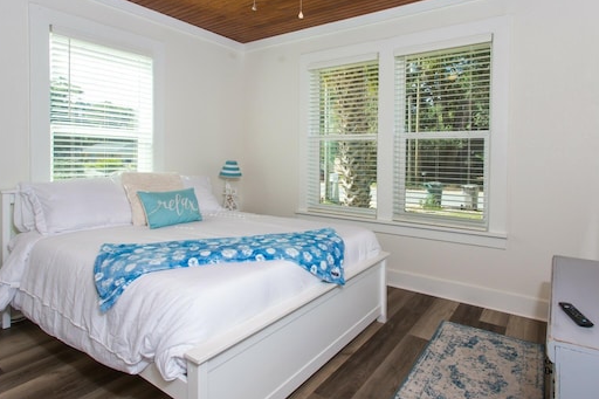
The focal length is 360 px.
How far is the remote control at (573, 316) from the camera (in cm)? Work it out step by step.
Edge pixels: (560, 301), (589, 328)
True size parallel to the image plane ≈ 14.8 cm
Size in the image = sqrt((589 - 560)^2 + (328 - 301)^2) = 40 px
Depth = focal length * true size / size in the image = 360 * 14.8 / 40 = 133.2 cm
